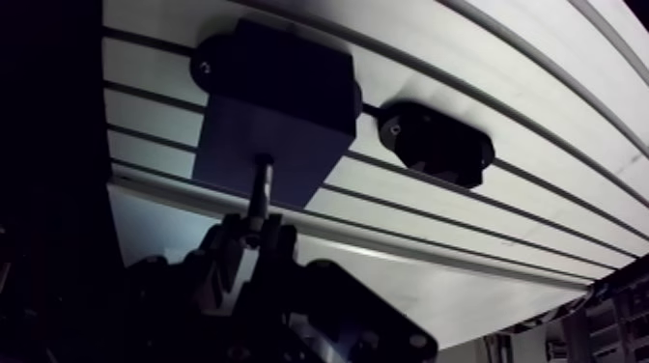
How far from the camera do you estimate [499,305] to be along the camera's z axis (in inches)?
23.45

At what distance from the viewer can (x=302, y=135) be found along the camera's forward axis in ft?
0.600

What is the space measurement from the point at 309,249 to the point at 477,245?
8.13 inches

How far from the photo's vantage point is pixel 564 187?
0.321 m

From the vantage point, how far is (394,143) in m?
0.271

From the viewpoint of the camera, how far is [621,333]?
327.4 centimetres

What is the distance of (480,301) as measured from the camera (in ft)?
1.871

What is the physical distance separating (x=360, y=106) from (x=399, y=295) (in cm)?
37.5

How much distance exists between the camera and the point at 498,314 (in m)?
0.637

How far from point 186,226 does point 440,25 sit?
1.056ft

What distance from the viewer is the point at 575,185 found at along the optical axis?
0.316 metres

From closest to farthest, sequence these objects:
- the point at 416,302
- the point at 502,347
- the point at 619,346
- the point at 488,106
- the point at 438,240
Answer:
the point at 488,106, the point at 438,240, the point at 416,302, the point at 502,347, the point at 619,346

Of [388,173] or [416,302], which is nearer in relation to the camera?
[388,173]

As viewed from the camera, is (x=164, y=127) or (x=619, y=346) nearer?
(x=164, y=127)

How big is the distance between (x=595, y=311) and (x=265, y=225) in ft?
17.763

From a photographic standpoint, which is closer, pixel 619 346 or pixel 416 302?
pixel 416 302

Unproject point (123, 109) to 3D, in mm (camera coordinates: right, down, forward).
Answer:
(-159, -66, 262)

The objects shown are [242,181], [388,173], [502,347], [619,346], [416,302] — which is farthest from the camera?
[619,346]

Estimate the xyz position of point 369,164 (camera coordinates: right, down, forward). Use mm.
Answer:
(41, -23, 311)

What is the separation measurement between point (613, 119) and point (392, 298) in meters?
0.405

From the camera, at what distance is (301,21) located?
205 mm

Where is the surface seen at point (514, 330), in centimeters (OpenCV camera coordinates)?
(45.5, 32.7, 73.9)

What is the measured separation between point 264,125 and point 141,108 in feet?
0.479
